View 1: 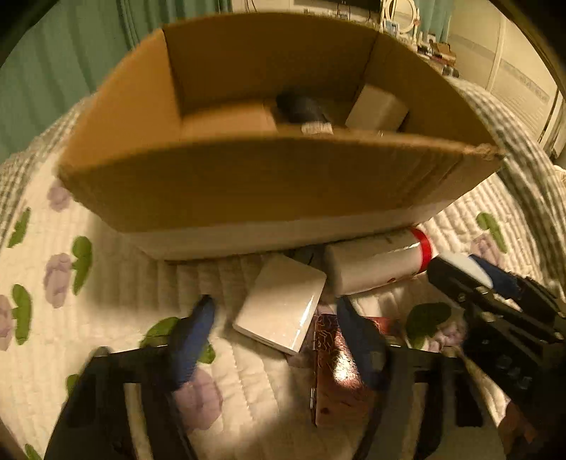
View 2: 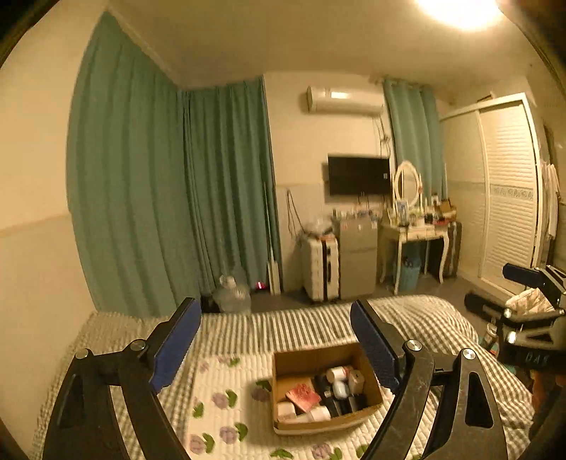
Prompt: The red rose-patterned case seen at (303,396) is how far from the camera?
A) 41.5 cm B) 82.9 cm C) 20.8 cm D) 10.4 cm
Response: A)

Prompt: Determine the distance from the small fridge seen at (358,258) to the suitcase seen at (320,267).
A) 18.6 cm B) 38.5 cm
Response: B)

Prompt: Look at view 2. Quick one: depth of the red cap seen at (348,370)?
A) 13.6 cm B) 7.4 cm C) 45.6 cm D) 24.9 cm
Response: C)

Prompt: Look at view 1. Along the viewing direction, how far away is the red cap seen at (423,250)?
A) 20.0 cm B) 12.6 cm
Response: B)

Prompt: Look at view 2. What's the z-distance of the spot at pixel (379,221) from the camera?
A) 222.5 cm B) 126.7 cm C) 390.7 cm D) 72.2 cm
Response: A)

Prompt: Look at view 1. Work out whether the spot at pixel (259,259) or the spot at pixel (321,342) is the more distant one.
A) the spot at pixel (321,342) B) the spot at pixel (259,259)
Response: B)

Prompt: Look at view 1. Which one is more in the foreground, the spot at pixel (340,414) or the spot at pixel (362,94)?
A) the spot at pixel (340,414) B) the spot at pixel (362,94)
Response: A)

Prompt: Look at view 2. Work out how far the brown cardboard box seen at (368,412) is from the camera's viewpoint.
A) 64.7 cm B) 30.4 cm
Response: B)

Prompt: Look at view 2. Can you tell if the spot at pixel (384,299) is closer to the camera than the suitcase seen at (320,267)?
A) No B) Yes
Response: B)

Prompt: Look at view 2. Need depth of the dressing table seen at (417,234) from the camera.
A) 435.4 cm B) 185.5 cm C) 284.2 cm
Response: B)

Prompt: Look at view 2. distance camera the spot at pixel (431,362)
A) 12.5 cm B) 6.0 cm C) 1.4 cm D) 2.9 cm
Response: B)

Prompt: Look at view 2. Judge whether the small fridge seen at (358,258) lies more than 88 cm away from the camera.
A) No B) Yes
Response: B)

